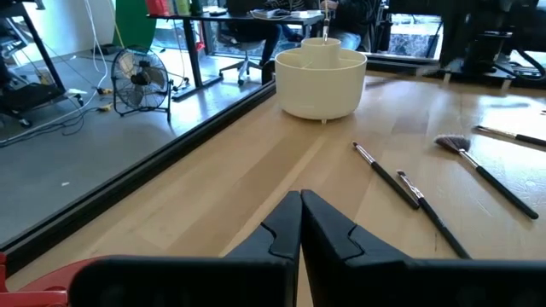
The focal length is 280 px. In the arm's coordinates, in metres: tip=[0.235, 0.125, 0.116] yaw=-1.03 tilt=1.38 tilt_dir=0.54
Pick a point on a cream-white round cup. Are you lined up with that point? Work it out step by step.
Cream-white round cup: pixel (320, 81)
Where the gripper would land if it went straight down: below the picture
Gap right in the picture ≈ 0.054 m
Gap up in the picture ≈ 0.321 m
Picture right, in the arm's axes = (cos(yaw), sin(yaw)) = (cos(-1.03), sin(-1.03)) = (0.515, -0.857)
Picture up, in the arm's axes = (-sin(yaw), cos(yaw)) = (0.857, 0.515)
Move = gap right × picture right + gap up × picture up = 0.054 × (0.515, -0.857) + 0.321 × (0.857, 0.515) = (0.303, 0.119) m
Goal = tip + move = (0.235, 0.125) + (0.303, 0.119) = (0.538, 0.244) m
Length of the move = √(0.303² + 0.119²) = 0.326 m
Lined up (within 0.02 m)? 0.326 ≥ 0.02, so no
